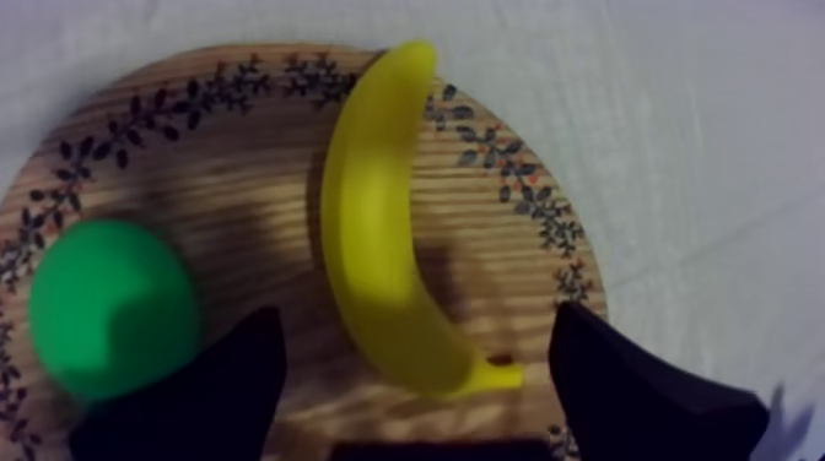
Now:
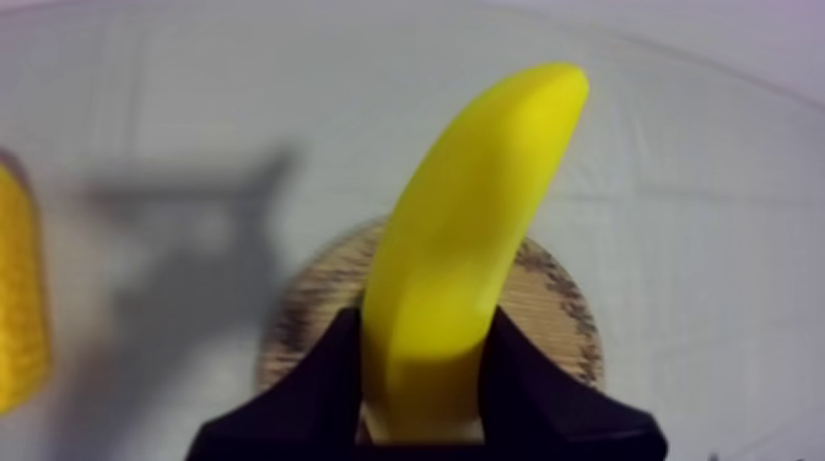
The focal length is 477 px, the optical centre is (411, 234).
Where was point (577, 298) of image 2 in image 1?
[533, 174]
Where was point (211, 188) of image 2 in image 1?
out of view
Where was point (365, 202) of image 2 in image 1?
[62, 77]
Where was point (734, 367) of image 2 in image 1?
[796, 248]
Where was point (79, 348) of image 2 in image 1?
out of view
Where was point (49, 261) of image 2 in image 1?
out of view
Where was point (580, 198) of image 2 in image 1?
out of view
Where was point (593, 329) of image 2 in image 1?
[574, 225]
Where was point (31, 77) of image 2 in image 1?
out of view
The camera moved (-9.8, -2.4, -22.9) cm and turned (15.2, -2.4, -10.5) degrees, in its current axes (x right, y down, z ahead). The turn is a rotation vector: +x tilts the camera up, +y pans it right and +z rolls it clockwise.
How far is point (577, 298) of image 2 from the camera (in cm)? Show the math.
In image 1: (533, 174)
Lens distortion: too large to triangulate
Depth ≈ 45.0 cm
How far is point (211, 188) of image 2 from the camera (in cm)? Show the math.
In image 1: out of view, so can't triangulate
Depth ≈ 37.9 cm
